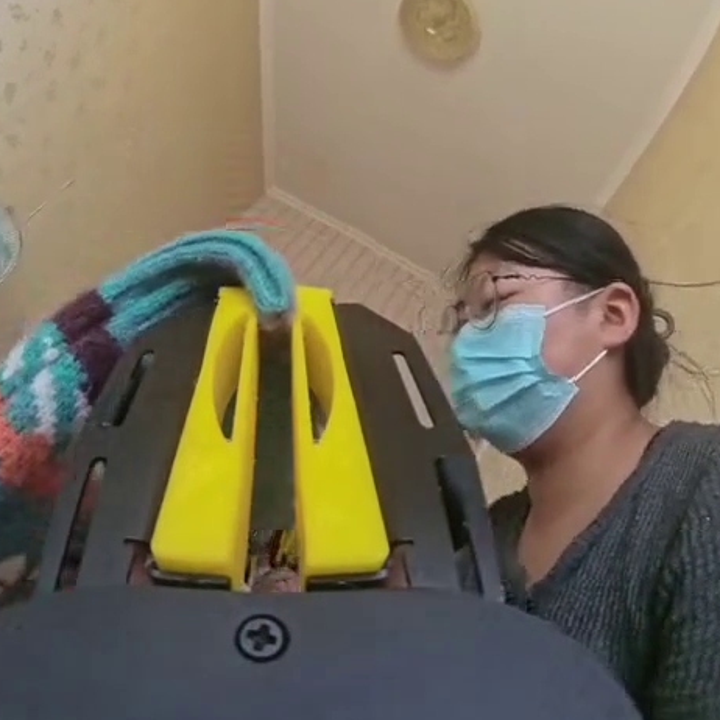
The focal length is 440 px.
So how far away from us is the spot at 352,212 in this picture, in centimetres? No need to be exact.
Around 383 cm.
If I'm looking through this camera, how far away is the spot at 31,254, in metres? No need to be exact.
Around 2.08 m.
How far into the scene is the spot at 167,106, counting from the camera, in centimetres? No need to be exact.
Around 233 cm.
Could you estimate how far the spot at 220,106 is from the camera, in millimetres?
Around 2754 mm.
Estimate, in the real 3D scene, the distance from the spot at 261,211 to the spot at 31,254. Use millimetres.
Around 2327 mm.
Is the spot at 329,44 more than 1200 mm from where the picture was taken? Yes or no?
Yes.
